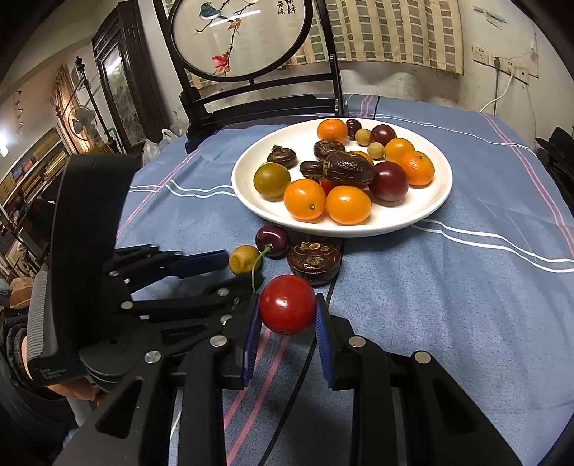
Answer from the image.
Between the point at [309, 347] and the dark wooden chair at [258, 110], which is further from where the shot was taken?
The dark wooden chair at [258, 110], it's more distant.
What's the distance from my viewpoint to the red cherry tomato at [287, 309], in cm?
Roughly 10.7cm.
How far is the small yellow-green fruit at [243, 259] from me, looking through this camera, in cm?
17.7cm from the camera.
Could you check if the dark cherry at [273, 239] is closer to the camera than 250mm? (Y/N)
Y
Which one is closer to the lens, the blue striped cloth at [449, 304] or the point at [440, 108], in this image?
The nearer one is the blue striped cloth at [449, 304].
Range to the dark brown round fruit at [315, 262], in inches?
I'd estimate 6.1in.
